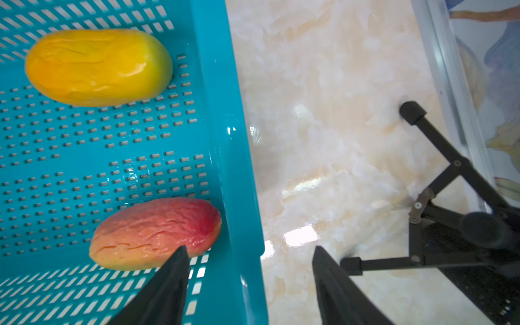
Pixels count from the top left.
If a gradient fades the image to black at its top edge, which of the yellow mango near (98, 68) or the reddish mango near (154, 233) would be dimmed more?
the yellow mango
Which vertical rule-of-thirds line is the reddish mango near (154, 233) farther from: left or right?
right
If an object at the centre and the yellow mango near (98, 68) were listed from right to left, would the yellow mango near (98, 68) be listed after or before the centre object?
after
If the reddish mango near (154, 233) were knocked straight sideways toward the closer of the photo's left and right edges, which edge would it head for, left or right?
left
